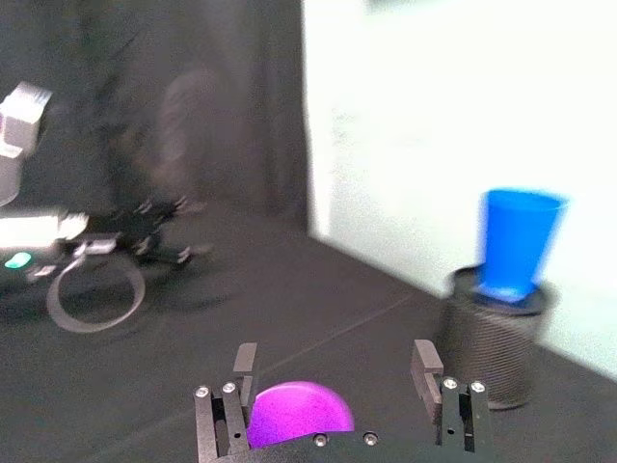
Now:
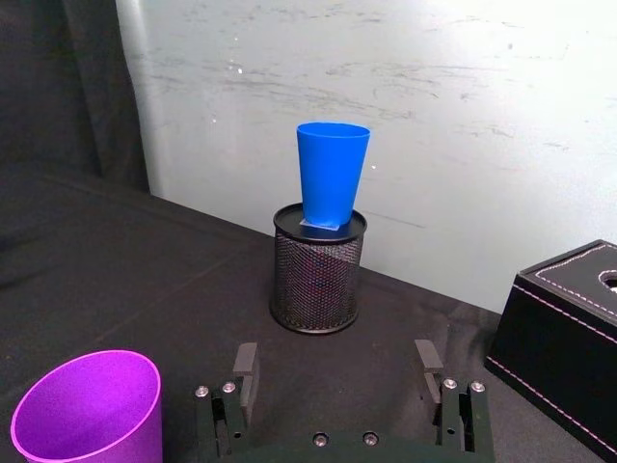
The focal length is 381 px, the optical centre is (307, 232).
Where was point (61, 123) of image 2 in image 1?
[252, 170]
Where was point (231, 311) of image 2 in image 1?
[391, 363]
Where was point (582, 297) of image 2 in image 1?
out of view
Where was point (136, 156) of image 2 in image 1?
[305, 200]
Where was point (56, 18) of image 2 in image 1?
[262, 88]
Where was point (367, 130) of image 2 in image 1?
[558, 203]
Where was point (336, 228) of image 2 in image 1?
[514, 300]
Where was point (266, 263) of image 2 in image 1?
[426, 320]
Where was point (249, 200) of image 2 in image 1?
[404, 249]
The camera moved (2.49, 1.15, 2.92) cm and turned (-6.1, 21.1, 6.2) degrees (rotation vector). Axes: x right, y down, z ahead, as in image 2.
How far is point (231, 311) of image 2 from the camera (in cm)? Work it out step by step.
Match in image 1: (391, 363)
Lens distortion: small
Corrected for the turn = (391, 363) rotated by (6.1, -21.1, -6.2) degrees = (260, 315)
Parallax in x = 260 - 231 = 29 px
Pixels from centre = 260 - 307 = -47 px
Depth = (focal length * move right - pixels from centre * move ahead) / parallax = (381 * 2.49 - (-47) * 2.92) / 29 = (948.69 - (-137.24)) / 29 = 1085.93 / 29 = 37.4 cm
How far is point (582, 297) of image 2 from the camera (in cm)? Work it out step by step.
Match in image 1: out of view, so can't triangulate
Depth ≈ 25.5 cm
